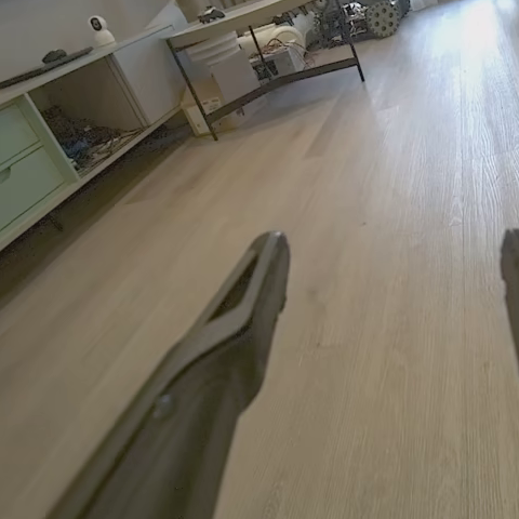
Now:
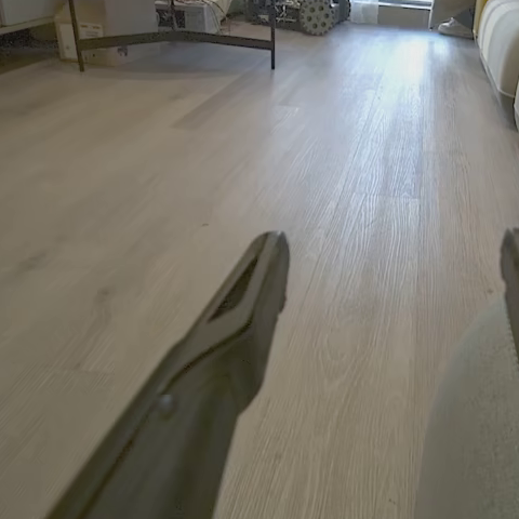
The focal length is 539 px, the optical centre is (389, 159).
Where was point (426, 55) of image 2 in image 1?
[494, 14]
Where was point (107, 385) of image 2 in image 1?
[343, 352]
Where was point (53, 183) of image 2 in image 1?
[239, 230]
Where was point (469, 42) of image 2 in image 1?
out of view
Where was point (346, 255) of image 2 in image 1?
[486, 210]
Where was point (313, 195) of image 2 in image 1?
[440, 172]
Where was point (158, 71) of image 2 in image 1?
[274, 117]
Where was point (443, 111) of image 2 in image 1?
out of view
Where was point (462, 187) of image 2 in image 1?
out of view
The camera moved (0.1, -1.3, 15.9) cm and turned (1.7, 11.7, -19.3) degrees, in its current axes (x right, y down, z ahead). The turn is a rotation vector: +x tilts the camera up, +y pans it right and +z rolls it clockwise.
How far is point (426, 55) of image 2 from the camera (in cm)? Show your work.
Match in image 1: (494, 14)
Lens distortion: small
Corrected for the turn = (494, 14) rotated by (-1.7, -11.7, 19.3) degrees = (422, 58)
Parallax in x = 422 - 426 = -4 px, too small to triangulate
Depth by eye ≈ 270.1 cm
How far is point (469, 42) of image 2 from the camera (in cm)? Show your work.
Match in image 1: out of view, so can't triangulate
Depth by eye ≈ 313.4 cm
